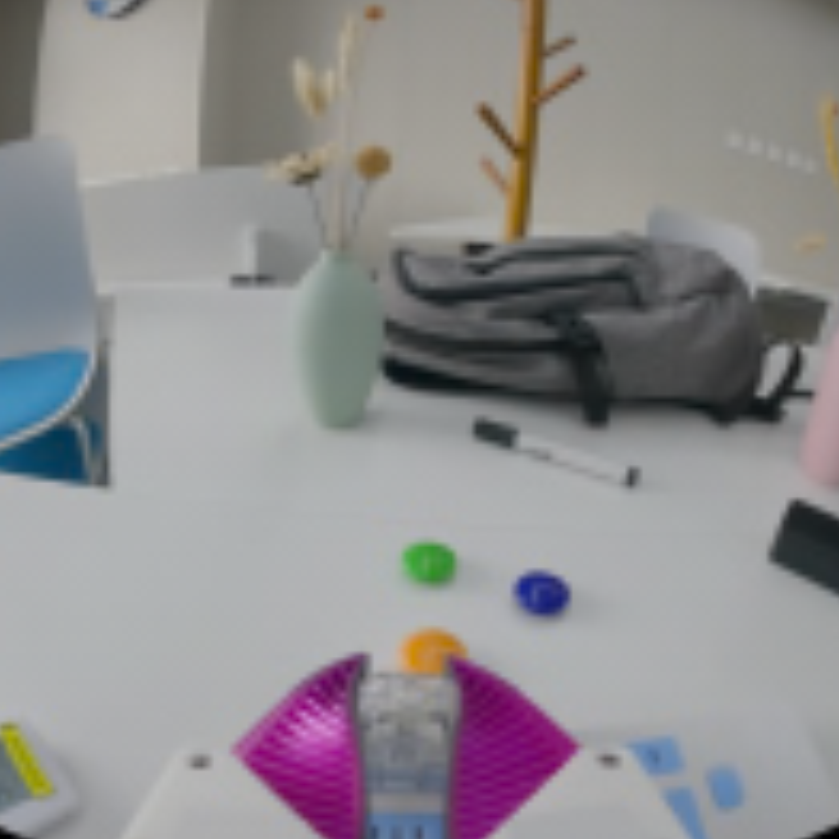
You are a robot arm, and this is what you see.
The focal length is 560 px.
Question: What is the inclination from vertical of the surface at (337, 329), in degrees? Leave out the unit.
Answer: 5

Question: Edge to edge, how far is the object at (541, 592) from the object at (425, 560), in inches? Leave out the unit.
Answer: 1.4

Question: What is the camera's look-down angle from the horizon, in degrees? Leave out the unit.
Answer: 25

